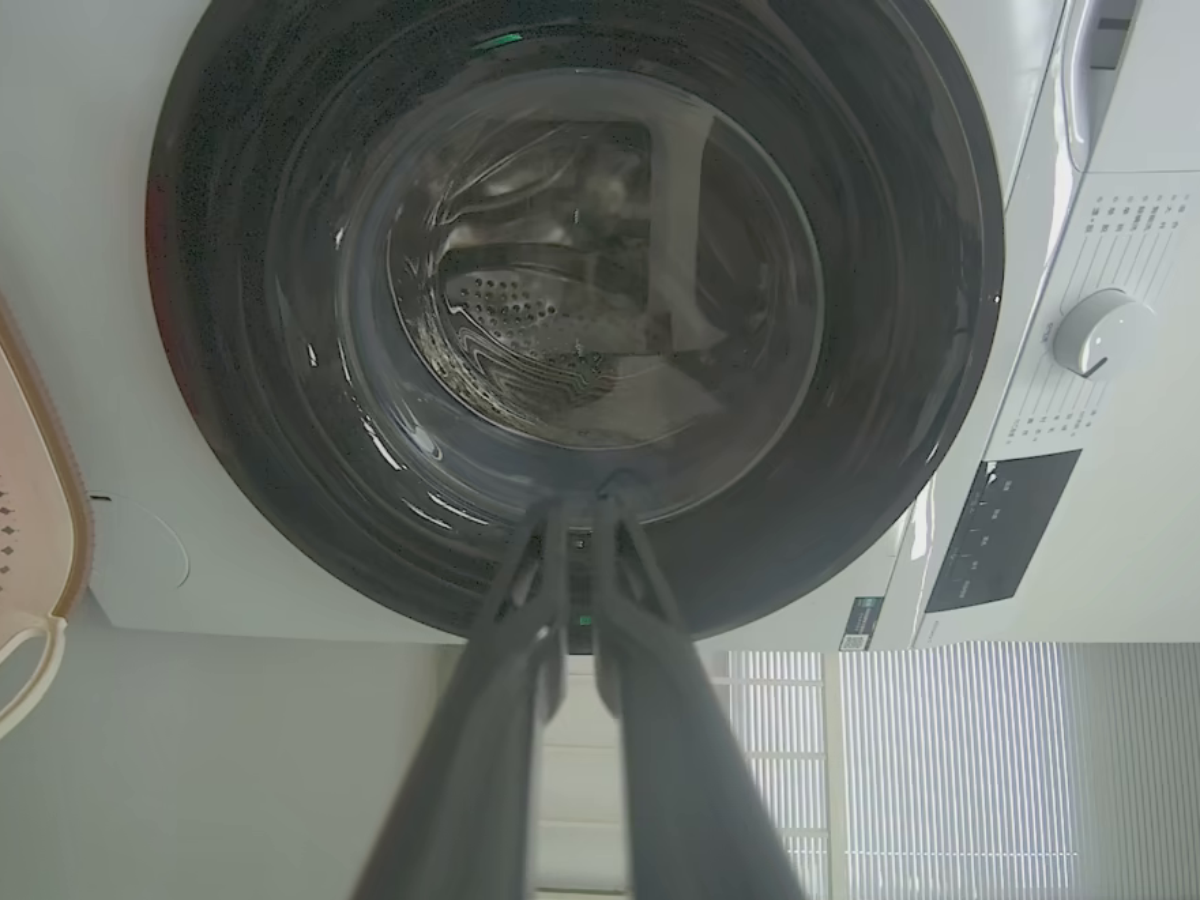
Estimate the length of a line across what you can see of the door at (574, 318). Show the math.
True size ~ 48.5 cm
Edges: (158, 318), (993, 318)
Size in the image = 993 - 158 = 835 px
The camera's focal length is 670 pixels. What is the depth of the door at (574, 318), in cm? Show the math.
Distance from the camera = focal length * true size / size in the image = 670 * 48.5 / 835 = 38.9 cm
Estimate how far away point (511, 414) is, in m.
0.505
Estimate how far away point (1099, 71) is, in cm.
33.3
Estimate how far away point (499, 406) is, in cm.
50.1
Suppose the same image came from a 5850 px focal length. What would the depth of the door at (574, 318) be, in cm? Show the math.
Distance from the camera = focal length * true size / size in the image = 5850 * 48.5 / 835 = 339.8 cm
